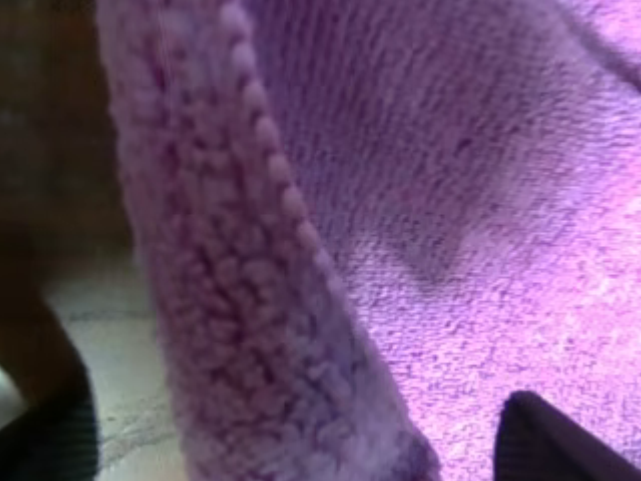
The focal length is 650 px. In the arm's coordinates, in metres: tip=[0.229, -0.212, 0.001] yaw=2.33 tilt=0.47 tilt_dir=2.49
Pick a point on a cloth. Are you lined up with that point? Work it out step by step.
Cloth: at (513, 61)
Where the gripper would land: (282, 422)
Offset right in the picture ≈ 0.039 m
Offset up in the picture ≈ 0.050 m
Picture right, in the arm's axes = (cos(yaw), sin(yaw)) = (cos(2.33), sin(2.33)) = (-0.688, 0.725)
Picture up, in the arm's axes = (-sin(yaw), cos(yaw)) = (-0.725, -0.688)
Move = offset right × picture right + offset up × picture up = 0.039 × (-0.688, 0.725) + 0.050 × (-0.725, -0.688) = (-0.063, -0.006) m
Target = tip + move = (0.229, -0.212) + (-0.063, -0.006) = (0.166, -0.218) m
Distance to move = √((-0.063)² + (-0.006)²) = 0.063 m
Lined up (within 0.02 m)? 0.063 ≥ 0.02, so no
